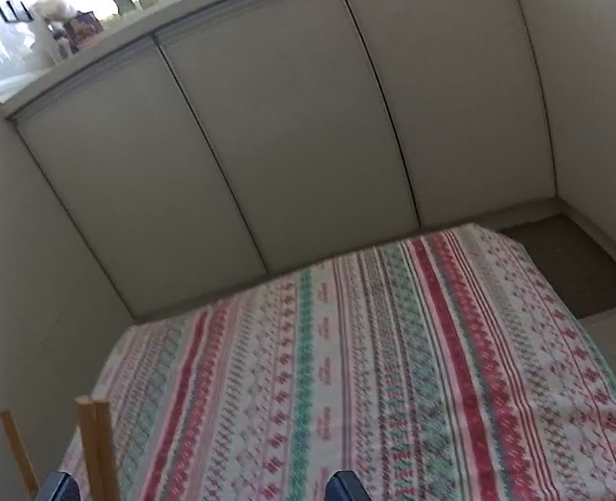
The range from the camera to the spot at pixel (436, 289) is 53.3 centimetres.
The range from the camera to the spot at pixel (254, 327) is 57.9 centimetres.
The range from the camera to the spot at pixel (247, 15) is 88.9 centimetres.
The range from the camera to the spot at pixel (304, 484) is 35.9 centimetres.
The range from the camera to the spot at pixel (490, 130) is 102.8 centimetres.
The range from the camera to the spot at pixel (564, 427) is 32.8 centimetres.
